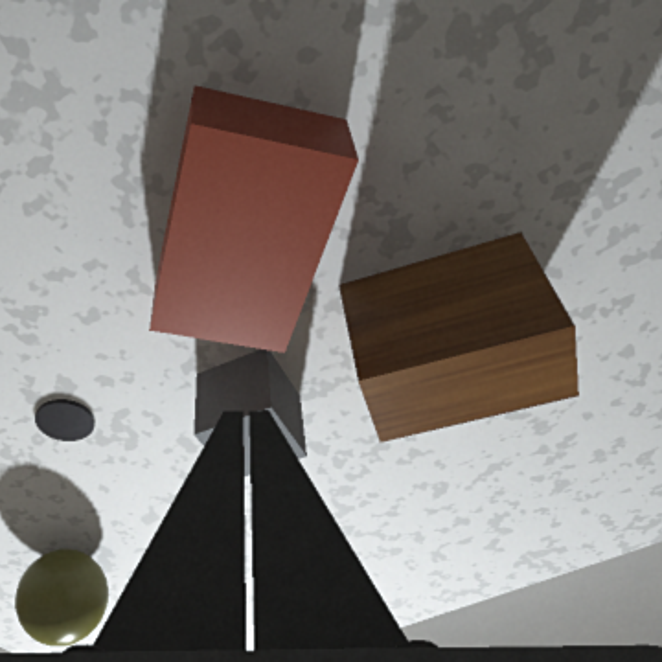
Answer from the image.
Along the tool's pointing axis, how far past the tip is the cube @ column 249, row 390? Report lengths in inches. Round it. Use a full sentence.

The forward distance from the fingertips along the approach axis to the cube @ column 249, row 390 is 3 inches.

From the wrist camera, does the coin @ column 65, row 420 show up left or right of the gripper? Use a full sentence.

In the photo, the coin @ column 65, row 420 is found to the left of the gripper.

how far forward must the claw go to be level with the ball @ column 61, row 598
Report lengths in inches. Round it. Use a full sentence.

The approach depth from the fingertips to the ball @ column 61, row 598 is about 2 inches.

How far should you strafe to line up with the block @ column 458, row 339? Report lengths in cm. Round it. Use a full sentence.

I need to move sideways to line up with the block @ column 458, row 339, and the move is 6 centimetres to the right.

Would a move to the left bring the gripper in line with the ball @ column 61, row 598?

Yes.

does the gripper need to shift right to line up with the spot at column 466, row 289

Yes.

